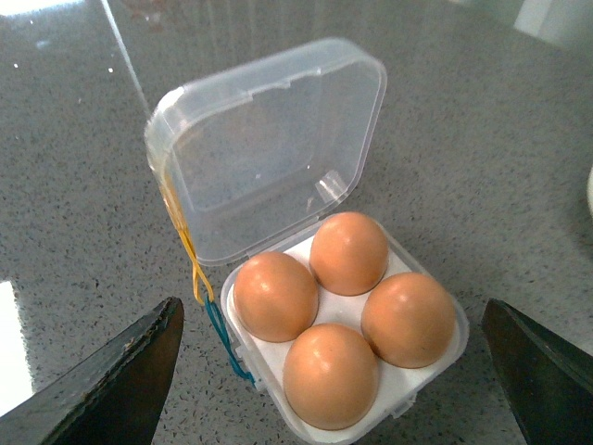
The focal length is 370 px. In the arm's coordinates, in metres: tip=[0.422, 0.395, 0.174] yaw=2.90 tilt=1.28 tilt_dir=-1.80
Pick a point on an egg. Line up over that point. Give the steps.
Egg: at (330, 380)
Spot straight below the gripper: (322, 377)
Offset right in the image ≈ 0.003 m
Offset up in the image ≈ -0.001 m
Image right, in the arm's axes = (cos(yaw), sin(yaw)) = (cos(2.90), sin(2.90)) = (-0.971, 0.239)
Image up, in the arm's axes = (-sin(yaw), cos(yaw)) = (-0.239, -0.971)
Move = offset right × image right + offset up × image up = 0.003 × (-0.971, 0.239) + (-0.001) × (-0.239, -0.971) = (-0.003, 0.002) m
Target = tip + move = (0.422, 0.395) + (-0.003, 0.002) = (0.419, 0.397) m
Distance to move = √((-0.003)² + 0.002²) = 0.004 m
Lined up already (within 0.02 m)? 0.004 < 0.02, so yes
